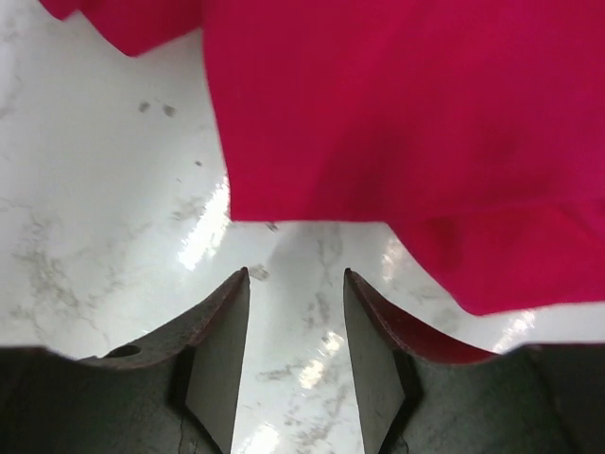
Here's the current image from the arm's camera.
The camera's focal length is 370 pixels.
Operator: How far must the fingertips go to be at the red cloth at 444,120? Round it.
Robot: 8 centimetres
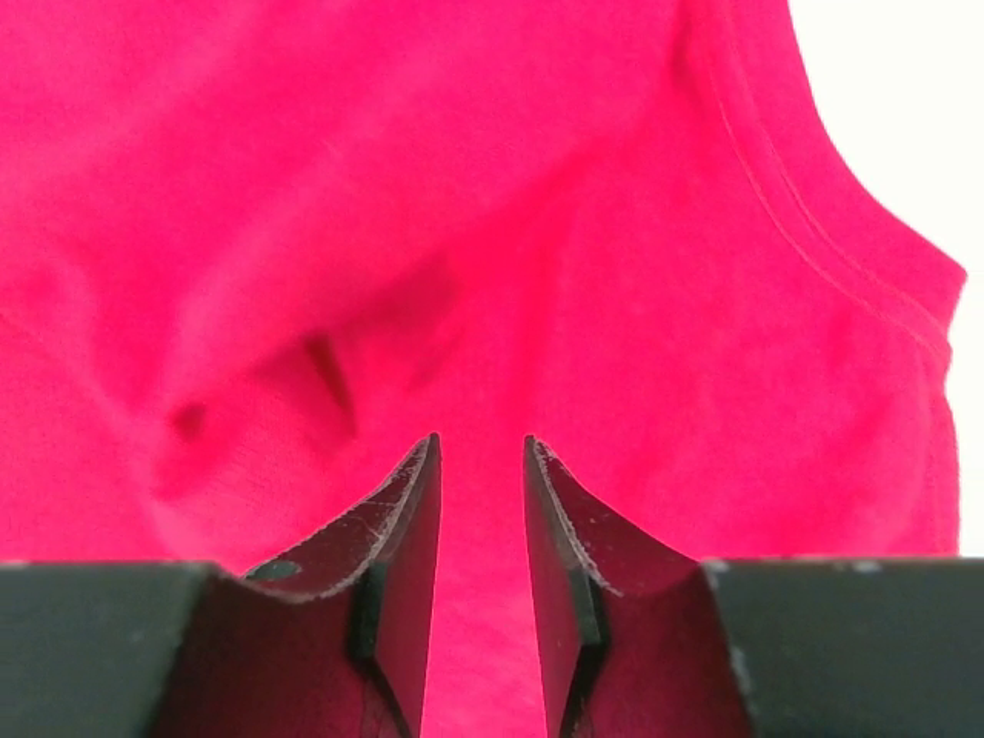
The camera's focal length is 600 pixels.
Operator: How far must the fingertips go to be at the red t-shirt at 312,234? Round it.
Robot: 8 centimetres
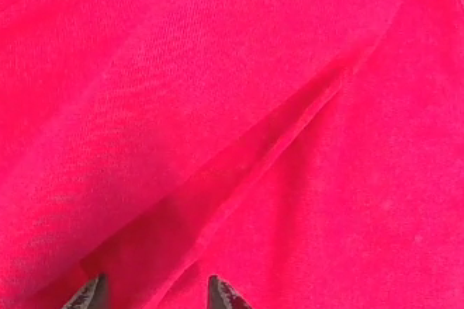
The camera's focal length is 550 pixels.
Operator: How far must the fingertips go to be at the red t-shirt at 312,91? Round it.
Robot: 7 centimetres
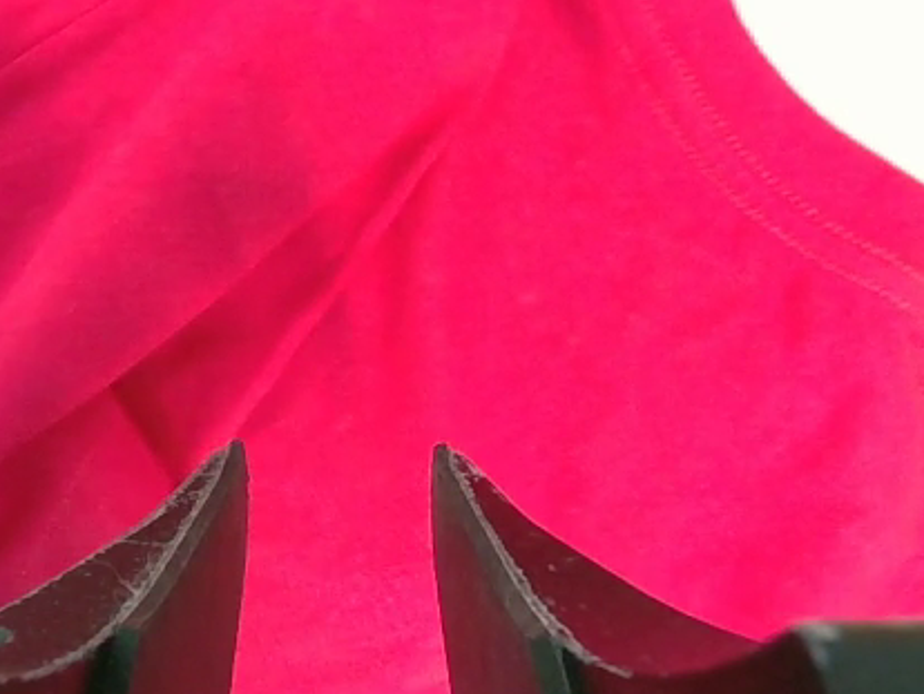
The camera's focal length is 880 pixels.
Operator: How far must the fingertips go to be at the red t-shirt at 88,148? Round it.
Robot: 10 centimetres
